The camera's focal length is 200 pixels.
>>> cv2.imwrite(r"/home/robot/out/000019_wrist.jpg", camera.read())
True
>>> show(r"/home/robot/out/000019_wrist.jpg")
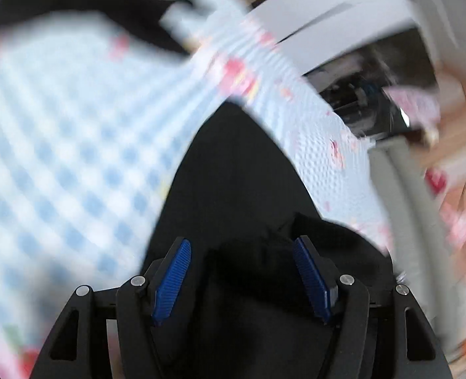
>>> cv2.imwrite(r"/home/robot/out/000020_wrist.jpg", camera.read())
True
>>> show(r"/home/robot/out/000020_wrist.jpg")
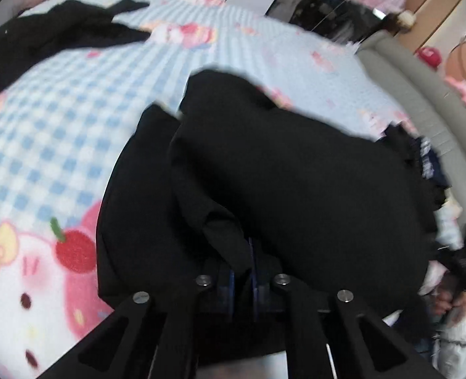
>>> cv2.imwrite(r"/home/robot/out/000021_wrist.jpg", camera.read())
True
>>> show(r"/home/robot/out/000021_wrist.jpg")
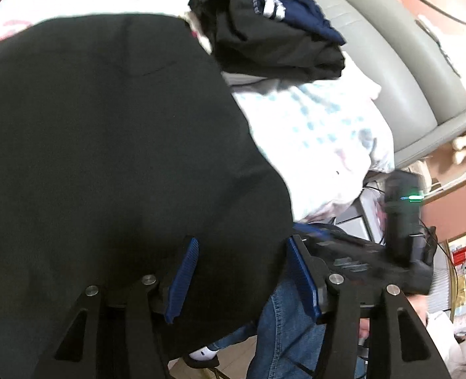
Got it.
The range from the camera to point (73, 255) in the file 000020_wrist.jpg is 12.6 cm.
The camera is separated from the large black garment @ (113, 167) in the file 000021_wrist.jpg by 12.2 cm.
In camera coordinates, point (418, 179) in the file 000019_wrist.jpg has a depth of 95.7 cm.
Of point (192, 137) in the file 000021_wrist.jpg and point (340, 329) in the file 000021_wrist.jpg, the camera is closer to point (340, 329) in the file 000021_wrist.jpg.
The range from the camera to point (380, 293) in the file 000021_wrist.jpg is 6.0 cm.
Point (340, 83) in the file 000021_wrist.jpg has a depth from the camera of 35.2 cm.
